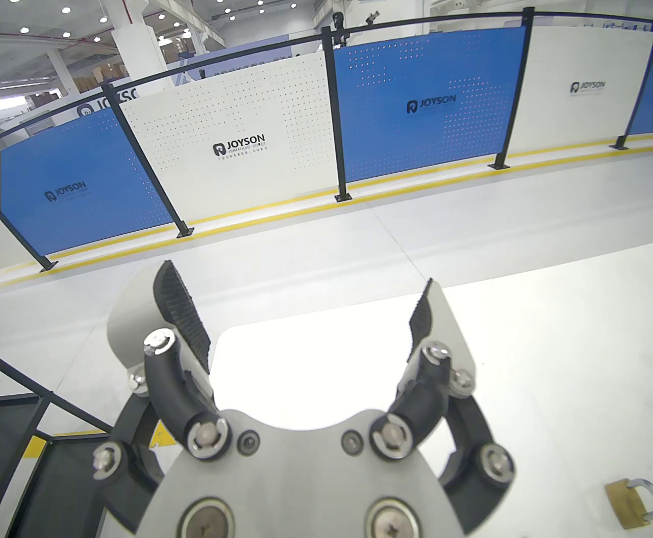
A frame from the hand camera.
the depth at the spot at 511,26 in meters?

1.48 metres.

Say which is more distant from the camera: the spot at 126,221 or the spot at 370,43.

The spot at 126,221.

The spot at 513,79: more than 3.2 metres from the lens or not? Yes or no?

No.

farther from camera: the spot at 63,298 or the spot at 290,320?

The spot at 63,298.

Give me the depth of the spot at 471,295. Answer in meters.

0.43 metres.

